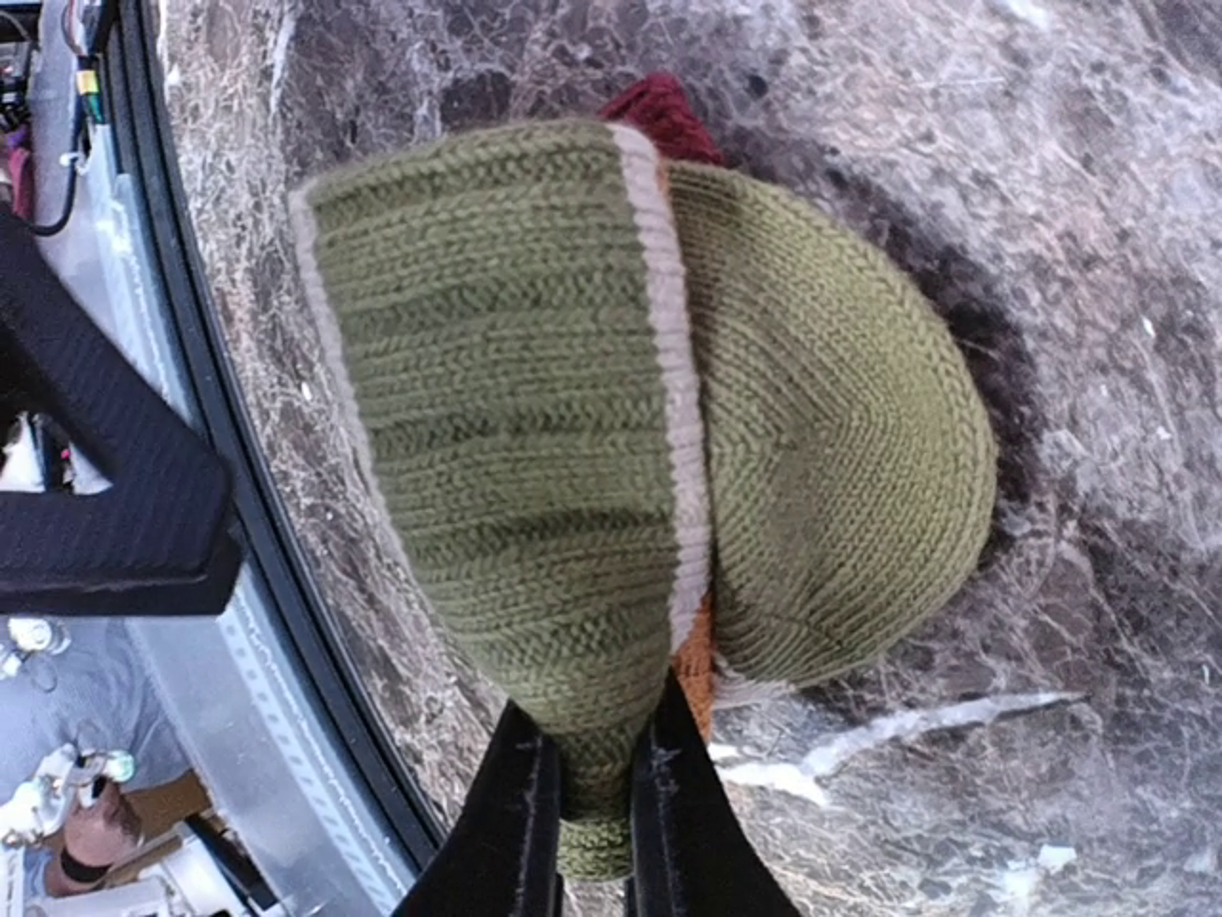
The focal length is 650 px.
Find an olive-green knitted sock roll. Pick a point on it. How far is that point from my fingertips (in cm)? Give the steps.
Where the fingertips would meet: pixel (600, 693), depth ~ 8.1 cm
Olive-green knitted sock roll: pixel (493, 268), depth ~ 5.8 cm
Ahead = object depth - fingertip depth = 5.8 - 8.1 = -2.3 cm
Right of the fingertips ~ -1.0 cm
Down from the fingertips ~ -4.8 cm
Straight-line distance = sqrt(ahead**2 + right**2 + down**2) = sqrt((-2.3)**2 + (-1.0)**2 + (-4.8)**2) = 5.4 cm
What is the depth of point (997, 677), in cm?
7.2
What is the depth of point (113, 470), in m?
0.063
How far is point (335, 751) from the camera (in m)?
0.223
